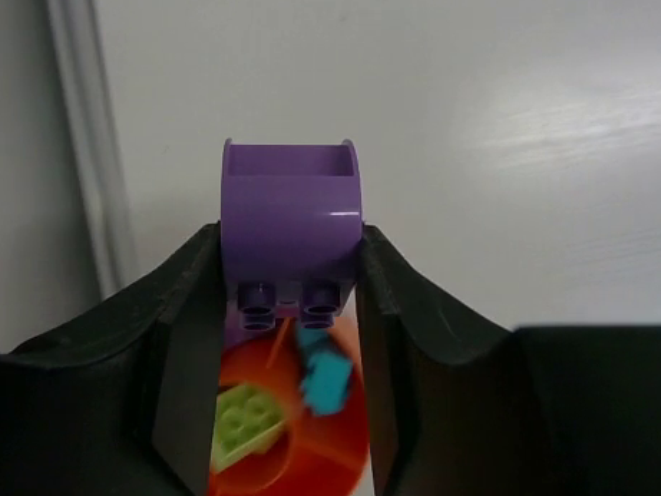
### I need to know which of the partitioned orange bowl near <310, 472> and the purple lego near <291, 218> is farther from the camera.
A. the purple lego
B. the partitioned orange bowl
B. the partitioned orange bowl

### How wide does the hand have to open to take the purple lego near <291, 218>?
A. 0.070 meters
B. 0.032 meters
B. 0.032 meters

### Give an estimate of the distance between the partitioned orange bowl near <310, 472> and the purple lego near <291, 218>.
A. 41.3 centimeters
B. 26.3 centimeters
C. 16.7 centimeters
B. 26.3 centimeters

